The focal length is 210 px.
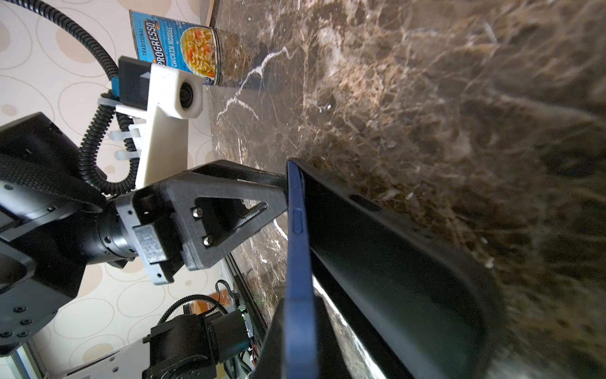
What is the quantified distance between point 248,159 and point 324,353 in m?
0.259

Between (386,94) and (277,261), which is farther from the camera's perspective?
(277,261)

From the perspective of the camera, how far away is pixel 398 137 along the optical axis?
10.1 cm

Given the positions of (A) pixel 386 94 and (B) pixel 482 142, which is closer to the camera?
(B) pixel 482 142

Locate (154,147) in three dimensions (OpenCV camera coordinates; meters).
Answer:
(-0.109, -0.028, 0.155)

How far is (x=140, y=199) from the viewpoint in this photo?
139 mm

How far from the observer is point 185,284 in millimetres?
619

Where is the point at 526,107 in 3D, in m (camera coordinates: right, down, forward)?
(0.068, -0.023, 0.064)

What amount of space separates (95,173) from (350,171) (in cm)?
19.7

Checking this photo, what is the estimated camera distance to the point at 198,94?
169mm

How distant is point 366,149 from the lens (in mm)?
118

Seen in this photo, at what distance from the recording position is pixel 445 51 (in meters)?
0.080

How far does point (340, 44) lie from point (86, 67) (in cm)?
54.3

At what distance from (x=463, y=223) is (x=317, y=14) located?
0.459 feet

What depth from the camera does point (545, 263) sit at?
0.065m

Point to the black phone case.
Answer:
(396, 262)

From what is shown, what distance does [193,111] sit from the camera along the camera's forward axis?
16.8 centimetres

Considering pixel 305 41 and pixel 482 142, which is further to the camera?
pixel 305 41
